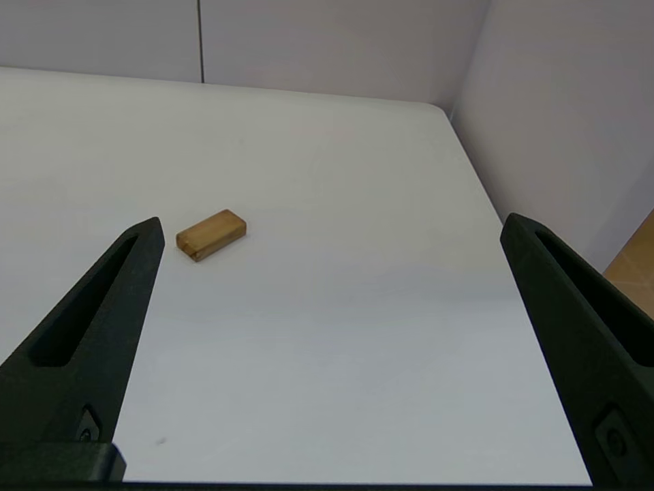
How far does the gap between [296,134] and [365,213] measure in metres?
0.188

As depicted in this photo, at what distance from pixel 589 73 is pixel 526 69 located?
0.116 meters

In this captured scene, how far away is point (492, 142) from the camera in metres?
0.573

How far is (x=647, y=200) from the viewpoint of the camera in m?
0.347

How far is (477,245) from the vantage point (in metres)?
0.448

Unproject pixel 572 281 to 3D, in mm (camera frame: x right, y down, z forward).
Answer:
(55, 8, 103)

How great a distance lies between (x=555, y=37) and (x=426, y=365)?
356 mm

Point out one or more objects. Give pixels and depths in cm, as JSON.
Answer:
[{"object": "rectangular block", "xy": [212, 234], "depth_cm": 38.6}]

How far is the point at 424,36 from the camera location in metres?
0.635

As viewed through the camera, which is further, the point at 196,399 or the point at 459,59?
the point at 459,59

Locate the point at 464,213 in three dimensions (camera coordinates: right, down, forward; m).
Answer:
(0.148, -0.035, 0.492)

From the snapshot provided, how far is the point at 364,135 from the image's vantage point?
24.01 inches

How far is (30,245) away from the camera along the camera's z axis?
0.363 m

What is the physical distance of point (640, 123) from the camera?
1.112 feet

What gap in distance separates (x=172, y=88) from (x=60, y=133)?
0.195m

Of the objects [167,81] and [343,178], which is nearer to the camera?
[343,178]

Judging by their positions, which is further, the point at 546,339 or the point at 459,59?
the point at 459,59

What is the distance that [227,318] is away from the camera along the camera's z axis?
13.06 inches
